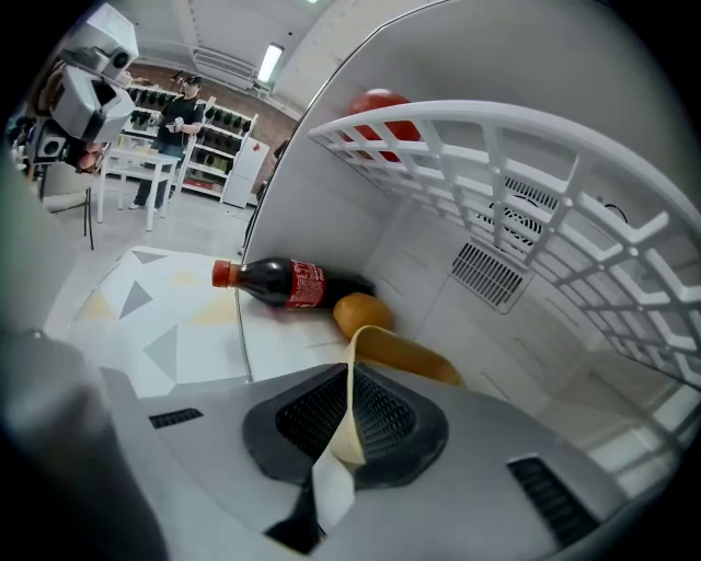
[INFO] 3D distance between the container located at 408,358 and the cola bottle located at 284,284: 161 millimetres
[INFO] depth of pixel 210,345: 163 millimetres
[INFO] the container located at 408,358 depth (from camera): 166 millimetres
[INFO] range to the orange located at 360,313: 201 millimetres
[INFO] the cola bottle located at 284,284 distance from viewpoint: 180 millimetres
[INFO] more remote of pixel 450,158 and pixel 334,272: pixel 334,272
